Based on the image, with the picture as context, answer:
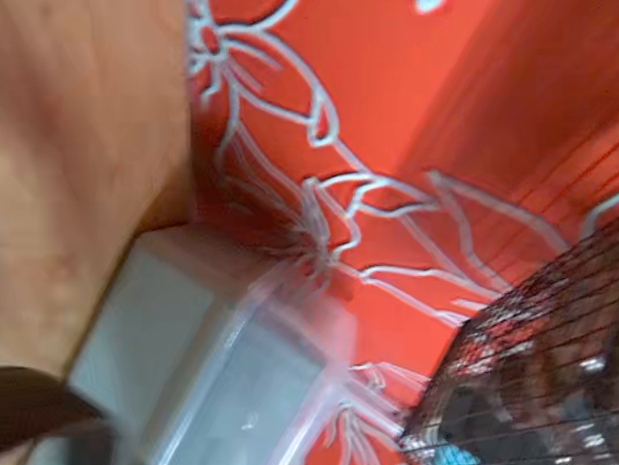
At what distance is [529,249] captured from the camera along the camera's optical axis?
40.8 centimetres

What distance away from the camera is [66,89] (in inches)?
10.90

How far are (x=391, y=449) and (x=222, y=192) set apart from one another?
442 millimetres

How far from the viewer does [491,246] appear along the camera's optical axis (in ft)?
1.402

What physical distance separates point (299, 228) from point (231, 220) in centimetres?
9.9

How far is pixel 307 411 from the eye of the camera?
1.489 ft

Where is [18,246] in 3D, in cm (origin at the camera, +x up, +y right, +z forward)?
(-0.8, -17.0, 30.6)

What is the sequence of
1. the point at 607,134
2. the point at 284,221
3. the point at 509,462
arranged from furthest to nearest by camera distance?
the point at 284,221
the point at 607,134
the point at 509,462

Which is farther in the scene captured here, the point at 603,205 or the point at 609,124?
the point at 603,205

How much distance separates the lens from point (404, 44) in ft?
1.092

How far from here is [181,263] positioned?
0.451 metres

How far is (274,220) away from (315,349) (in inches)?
6.23

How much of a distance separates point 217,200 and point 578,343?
0.421m

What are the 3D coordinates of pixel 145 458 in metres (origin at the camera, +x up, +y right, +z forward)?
(-0.179, -0.140, 0.441)

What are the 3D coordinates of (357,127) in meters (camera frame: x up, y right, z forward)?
(0.067, 0.031, 0.403)

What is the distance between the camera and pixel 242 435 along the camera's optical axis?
46.2cm

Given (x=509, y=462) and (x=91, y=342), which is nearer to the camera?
(x=509, y=462)

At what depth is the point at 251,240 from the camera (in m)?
0.637

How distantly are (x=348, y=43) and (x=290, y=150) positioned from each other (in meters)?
0.129

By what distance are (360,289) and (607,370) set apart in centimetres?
36.6

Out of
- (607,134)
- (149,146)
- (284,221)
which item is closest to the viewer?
(607,134)

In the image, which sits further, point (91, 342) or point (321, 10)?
point (91, 342)

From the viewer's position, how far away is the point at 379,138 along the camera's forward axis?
0.400 metres
